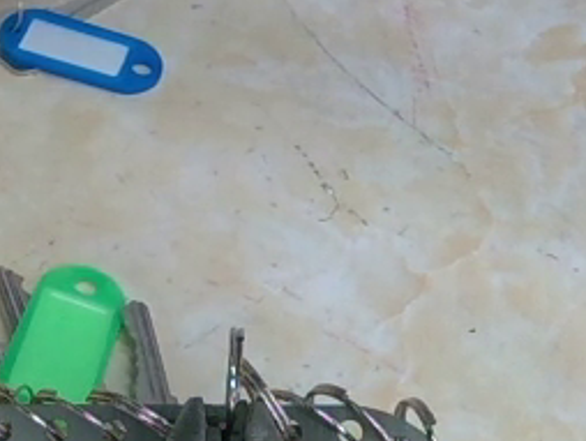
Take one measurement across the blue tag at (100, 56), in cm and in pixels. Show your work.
Physical size ≈ 4.8 cm
Endpoints: (1, 29), (159, 72)
Size in the image = √((159 - 1)² + (72 - 29)²) = 164 px
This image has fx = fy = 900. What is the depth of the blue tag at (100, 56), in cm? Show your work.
Depth = focal length · physical size / size in the image = 900 · 4.8 / 164 = 26.3 cm
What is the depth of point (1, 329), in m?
0.213
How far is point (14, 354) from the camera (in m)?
0.199
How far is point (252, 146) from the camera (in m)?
0.256
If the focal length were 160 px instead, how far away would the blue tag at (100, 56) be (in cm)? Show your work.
Depth = focal length · physical size / size in the image = 160 · 4.8 / 164 = 4.7 cm
